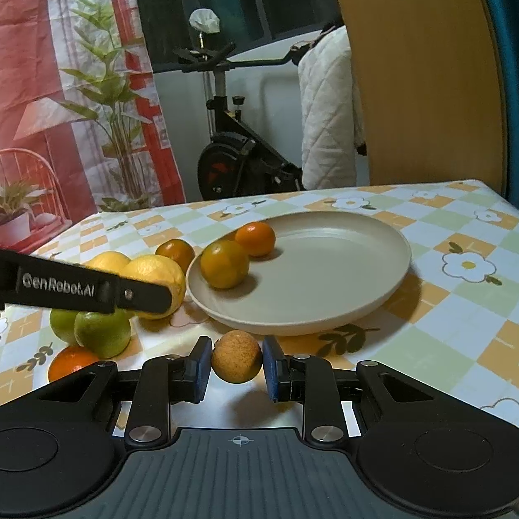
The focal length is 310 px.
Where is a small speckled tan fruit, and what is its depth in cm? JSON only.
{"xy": [237, 356], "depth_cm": 12.8}
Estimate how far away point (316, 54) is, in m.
0.696
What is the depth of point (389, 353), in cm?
17.5
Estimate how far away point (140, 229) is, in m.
0.518
